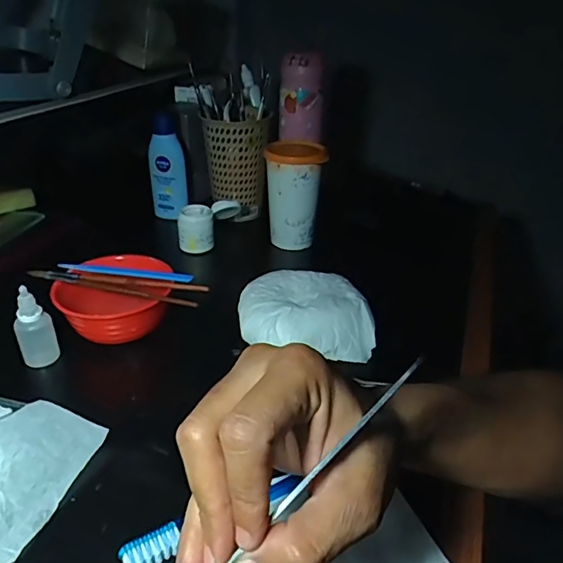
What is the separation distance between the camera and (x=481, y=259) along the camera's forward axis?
39.01 inches

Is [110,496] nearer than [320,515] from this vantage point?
No

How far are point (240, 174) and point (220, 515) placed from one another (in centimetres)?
53.4

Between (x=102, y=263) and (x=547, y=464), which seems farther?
(x=102, y=263)

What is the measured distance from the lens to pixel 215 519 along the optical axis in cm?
20.2

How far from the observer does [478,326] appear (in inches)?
41.69

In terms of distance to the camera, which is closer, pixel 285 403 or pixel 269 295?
pixel 285 403

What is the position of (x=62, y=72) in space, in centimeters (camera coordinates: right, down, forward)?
(-24.1, -22.9, 54.2)

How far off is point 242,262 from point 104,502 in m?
0.426

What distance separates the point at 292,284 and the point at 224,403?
0.974ft

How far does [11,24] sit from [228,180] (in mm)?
330

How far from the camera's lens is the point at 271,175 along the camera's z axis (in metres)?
0.602

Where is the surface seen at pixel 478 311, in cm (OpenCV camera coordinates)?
(40.8, 6.2, 104.6)

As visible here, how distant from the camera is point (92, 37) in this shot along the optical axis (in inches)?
28.81

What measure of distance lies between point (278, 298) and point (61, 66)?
0.349 metres

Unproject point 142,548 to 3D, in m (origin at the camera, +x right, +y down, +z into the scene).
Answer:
(-0.082, 0.158, 0.296)

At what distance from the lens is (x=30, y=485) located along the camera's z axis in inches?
13.02

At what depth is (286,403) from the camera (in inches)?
8.06

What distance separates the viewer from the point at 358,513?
20.6cm

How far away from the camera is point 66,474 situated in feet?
1.125

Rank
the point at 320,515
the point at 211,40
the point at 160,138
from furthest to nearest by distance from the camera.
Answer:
1. the point at 211,40
2. the point at 160,138
3. the point at 320,515

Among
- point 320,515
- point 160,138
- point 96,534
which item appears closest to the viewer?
point 320,515

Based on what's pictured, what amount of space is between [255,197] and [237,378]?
503 millimetres
